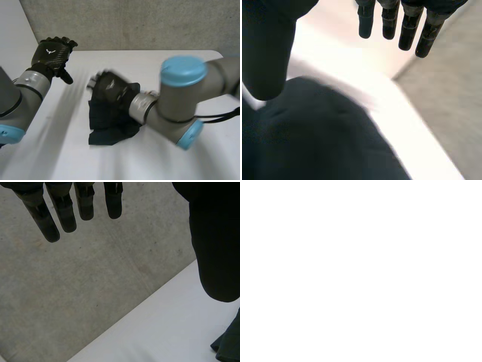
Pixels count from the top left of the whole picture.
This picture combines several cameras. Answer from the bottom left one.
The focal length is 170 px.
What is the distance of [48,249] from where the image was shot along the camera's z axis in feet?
1.988

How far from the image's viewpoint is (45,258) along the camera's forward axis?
1.981ft

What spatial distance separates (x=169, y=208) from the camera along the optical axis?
0.734 m

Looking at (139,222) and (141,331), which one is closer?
(141,331)

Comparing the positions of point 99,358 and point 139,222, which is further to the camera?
point 139,222

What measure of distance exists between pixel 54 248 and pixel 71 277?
0.120 meters

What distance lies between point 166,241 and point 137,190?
23.7 centimetres

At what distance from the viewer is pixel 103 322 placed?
0.660 m

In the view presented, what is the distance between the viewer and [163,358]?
424mm

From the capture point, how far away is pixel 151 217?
2.335 feet

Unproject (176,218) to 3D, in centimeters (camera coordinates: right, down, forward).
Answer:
(24.1, -23.3, 74.3)

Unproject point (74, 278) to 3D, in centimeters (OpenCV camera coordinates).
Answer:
(-17.0, 2.5, 63.1)

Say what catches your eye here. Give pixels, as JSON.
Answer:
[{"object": "shorts", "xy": [239, 345]}]

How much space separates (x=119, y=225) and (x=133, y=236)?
72mm

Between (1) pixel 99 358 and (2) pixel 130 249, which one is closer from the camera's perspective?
(1) pixel 99 358

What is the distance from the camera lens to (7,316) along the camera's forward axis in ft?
1.878

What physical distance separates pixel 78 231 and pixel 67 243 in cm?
5.8

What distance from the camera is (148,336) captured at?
512mm
